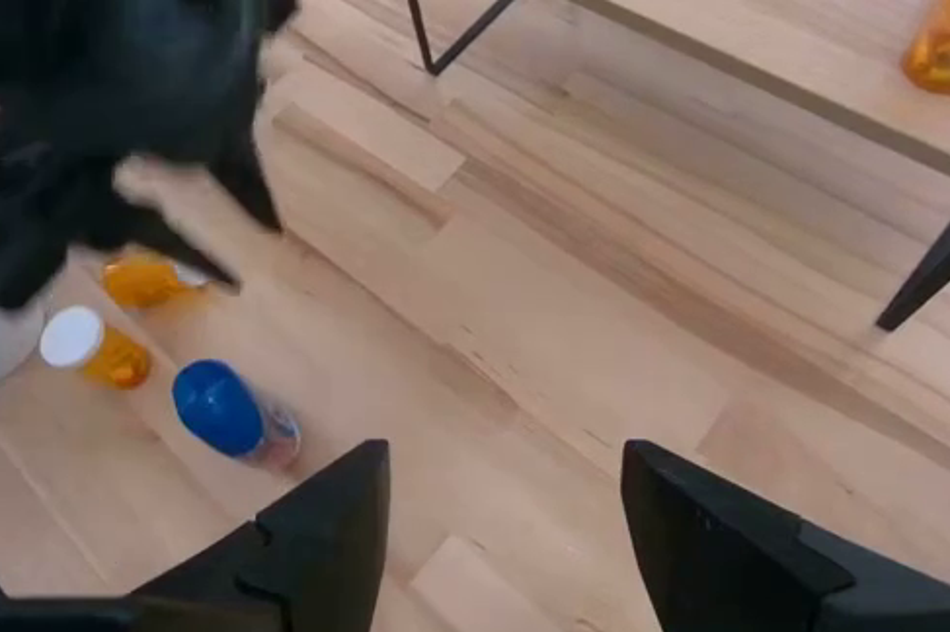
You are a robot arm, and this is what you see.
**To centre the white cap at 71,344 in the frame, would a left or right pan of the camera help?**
left

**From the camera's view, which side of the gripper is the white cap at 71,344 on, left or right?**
left

